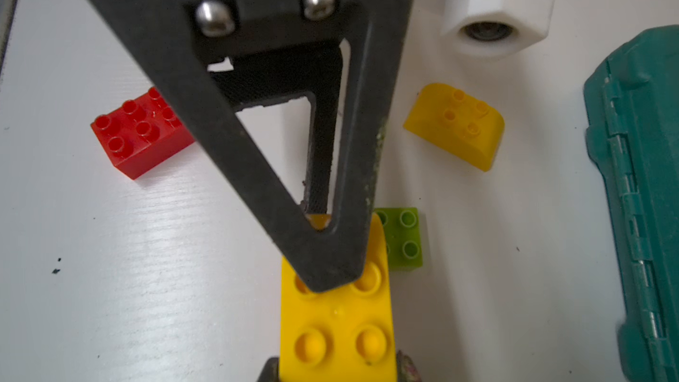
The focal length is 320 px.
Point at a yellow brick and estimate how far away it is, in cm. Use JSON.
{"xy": [455, 121], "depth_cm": 19.9}
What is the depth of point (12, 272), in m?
0.17
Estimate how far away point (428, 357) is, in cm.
17.8
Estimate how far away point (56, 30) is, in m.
0.22
